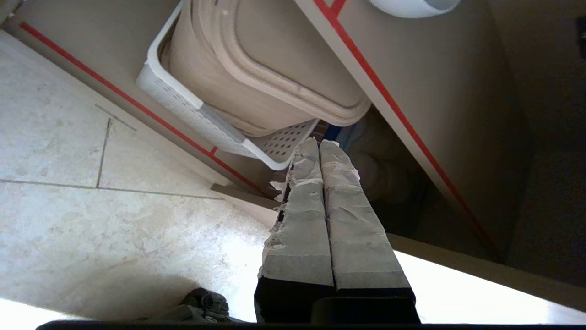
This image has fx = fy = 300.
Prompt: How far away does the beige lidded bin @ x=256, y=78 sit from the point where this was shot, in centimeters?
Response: 30.2 cm

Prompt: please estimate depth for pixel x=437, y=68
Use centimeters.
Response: 33.4 cm

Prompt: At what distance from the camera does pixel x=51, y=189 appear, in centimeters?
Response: 50.9 cm

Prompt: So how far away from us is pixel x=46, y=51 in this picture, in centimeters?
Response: 43.6 cm

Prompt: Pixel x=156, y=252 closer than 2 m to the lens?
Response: Yes

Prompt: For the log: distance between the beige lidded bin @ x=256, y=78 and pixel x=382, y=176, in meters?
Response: 0.411 m

